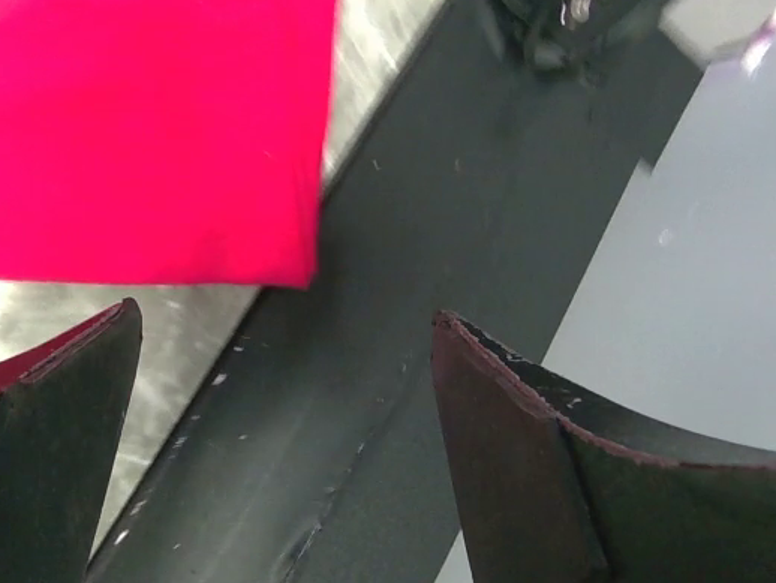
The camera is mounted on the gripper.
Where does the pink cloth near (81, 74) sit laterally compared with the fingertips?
Left: 0.076 meters

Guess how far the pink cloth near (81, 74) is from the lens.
0.208 meters

